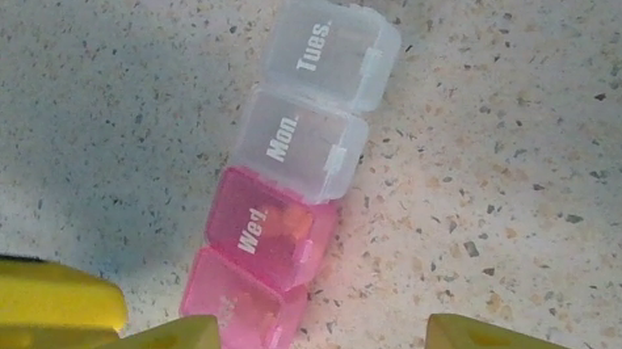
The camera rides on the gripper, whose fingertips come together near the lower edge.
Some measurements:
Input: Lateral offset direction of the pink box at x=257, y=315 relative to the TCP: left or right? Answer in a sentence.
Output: To bring the tool in line with the pink box at x=257, y=315, nudge it left.
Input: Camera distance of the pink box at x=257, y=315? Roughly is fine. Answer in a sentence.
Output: The depth of the pink box at x=257, y=315 is 6 in.
